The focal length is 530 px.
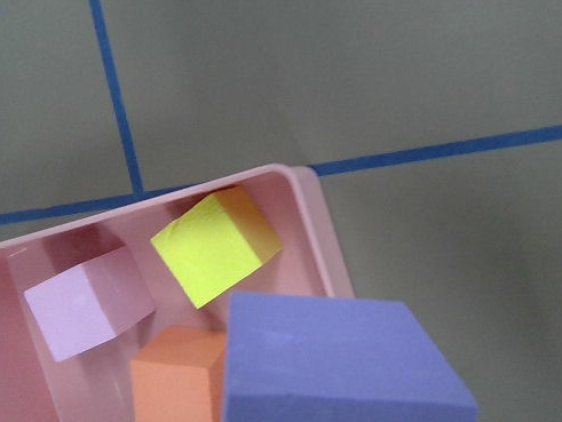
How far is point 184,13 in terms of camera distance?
1.161ft

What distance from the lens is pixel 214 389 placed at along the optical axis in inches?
13.57

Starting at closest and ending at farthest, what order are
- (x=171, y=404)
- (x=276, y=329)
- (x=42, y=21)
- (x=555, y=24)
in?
(x=276, y=329), (x=555, y=24), (x=171, y=404), (x=42, y=21)

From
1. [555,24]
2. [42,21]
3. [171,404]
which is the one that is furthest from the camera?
[42,21]

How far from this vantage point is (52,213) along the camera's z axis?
39.9cm

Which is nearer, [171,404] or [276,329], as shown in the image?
[276,329]

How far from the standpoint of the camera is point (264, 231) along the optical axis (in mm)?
348

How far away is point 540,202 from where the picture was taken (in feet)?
1.07

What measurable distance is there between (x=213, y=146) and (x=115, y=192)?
8.3 centimetres

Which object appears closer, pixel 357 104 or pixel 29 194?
pixel 357 104

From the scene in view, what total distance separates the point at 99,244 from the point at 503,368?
291 millimetres

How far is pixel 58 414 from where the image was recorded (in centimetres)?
42.6

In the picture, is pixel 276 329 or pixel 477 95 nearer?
pixel 276 329

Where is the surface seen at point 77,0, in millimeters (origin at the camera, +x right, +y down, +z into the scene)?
(-145, -150, 368)

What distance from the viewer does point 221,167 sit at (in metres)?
0.36

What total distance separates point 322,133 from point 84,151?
0.576 feet

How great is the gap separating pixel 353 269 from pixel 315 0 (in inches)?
7.02

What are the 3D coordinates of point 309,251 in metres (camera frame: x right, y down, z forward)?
(0.019, 0.027, 0.357)

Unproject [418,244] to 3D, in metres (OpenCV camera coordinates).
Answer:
(0.089, 0.022, 0.345)

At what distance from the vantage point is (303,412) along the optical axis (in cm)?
12.3

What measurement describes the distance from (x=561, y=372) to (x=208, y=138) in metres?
0.28

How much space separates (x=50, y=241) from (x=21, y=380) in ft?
0.36

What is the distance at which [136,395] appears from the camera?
1.171 ft
